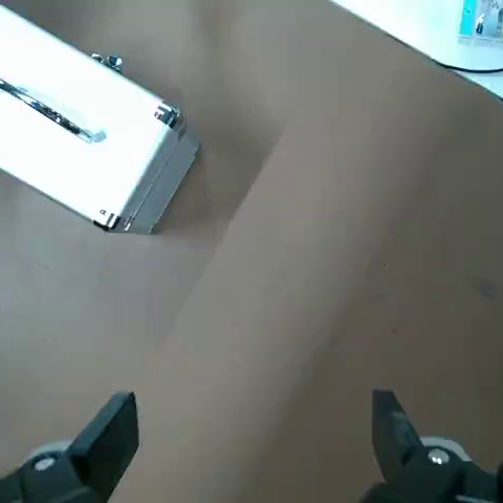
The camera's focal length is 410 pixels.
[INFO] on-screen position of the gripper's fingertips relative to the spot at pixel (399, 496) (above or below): above
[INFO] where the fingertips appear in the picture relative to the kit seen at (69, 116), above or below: below
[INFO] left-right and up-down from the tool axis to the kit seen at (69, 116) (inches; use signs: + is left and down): 9, -7
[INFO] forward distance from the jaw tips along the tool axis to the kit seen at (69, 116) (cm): 30
